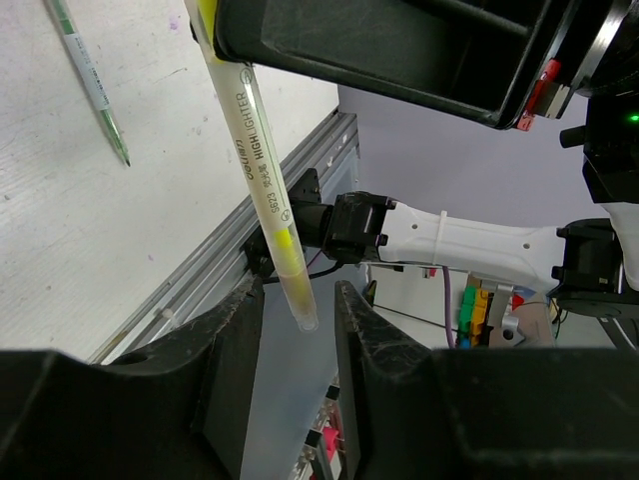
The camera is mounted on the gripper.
does the tool need to go right to center on the pen at (78, 52)
1: No 2: Yes
1
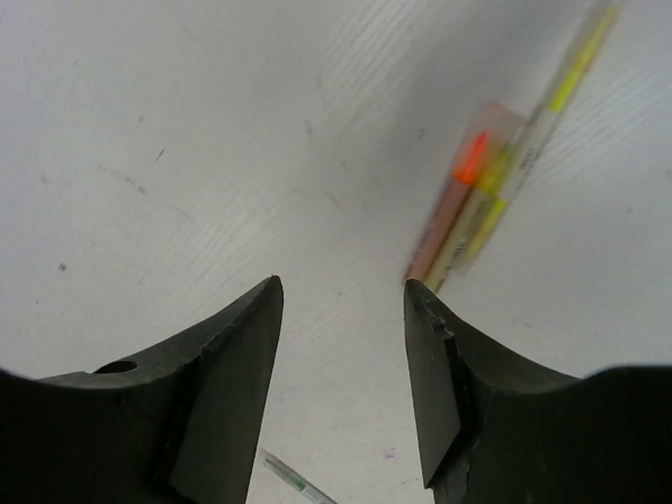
does the tool need to go right to center on the yellow pen at (597, 26)
1: Yes 2: No
1
